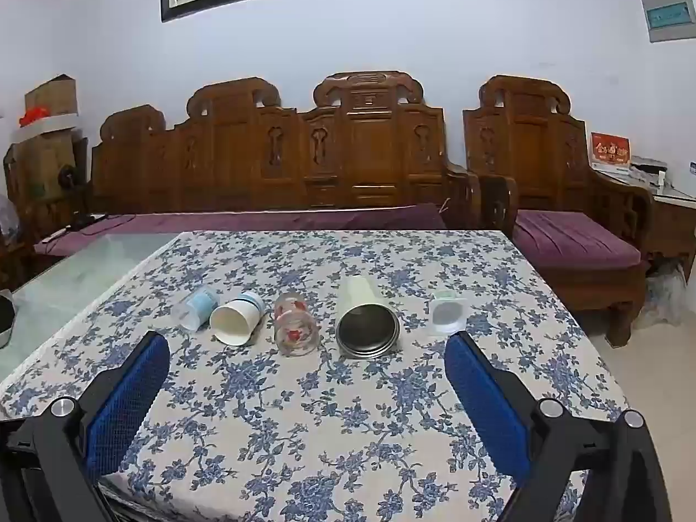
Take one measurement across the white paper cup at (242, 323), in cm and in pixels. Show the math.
Real span: about 6.4 cm
Edge pixels: (229, 301), (250, 337)
Span in the image = sqrt((250 - 229)^2 + (337 - 301)^2) = 42 px
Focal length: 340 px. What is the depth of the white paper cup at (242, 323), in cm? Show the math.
Distance = focal length * real span / span in the image = 340 * 6.4 / 42 = 51.8 cm
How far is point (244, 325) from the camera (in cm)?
50.1
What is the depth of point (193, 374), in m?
0.45
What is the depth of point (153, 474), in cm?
28.5
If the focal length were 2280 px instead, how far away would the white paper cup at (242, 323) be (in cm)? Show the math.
Distance = focal length * real span / span in the image = 2280 * 6.4 / 42 = 347.4 cm
